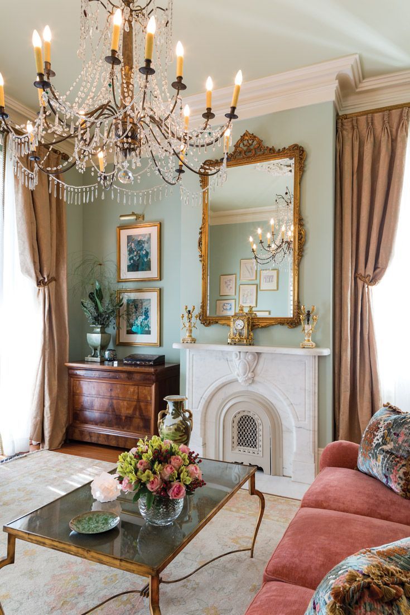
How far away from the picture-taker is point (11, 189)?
3.74 m

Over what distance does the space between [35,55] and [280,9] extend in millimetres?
1713

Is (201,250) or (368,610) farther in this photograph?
(201,250)

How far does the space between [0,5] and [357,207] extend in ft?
9.19

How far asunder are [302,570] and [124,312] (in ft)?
11.3

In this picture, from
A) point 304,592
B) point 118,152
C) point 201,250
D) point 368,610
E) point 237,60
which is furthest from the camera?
point 201,250

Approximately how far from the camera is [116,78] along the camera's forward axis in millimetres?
1952

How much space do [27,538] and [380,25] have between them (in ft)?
11.2

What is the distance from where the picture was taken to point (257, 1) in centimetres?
249

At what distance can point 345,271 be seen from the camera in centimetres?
329

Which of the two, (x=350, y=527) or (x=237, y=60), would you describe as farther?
(x=237, y=60)

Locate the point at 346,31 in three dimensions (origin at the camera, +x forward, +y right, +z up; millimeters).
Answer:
(2750, 936, 1829)

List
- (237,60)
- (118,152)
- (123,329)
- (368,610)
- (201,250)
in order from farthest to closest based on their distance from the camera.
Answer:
(123,329) > (201,250) > (237,60) > (118,152) > (368,610)

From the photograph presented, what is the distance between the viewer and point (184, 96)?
3551 millimetres

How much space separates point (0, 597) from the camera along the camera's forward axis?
5.97 ft

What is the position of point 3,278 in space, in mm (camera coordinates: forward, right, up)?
(3674, -1789, 255)

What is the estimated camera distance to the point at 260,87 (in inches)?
132

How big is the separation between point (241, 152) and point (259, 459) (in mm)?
2559

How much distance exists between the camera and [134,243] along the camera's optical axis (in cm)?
445

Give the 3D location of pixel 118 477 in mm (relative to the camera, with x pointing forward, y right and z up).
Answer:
(1736, -362, -711)

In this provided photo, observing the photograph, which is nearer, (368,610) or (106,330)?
(368,610)

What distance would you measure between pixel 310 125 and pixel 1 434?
3.71m

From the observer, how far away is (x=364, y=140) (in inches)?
131
